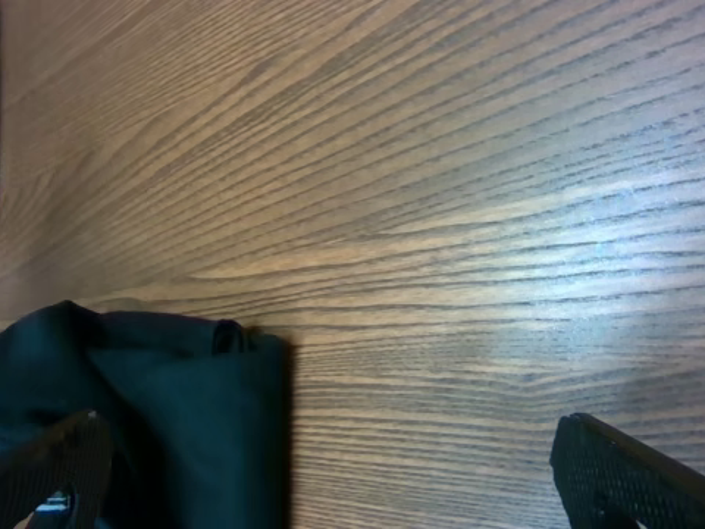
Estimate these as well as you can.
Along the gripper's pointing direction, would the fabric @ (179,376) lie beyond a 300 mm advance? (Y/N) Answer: N
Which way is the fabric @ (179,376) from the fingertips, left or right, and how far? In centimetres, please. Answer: 7.8 cm left
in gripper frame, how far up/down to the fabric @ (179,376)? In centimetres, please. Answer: 8.3 cm down
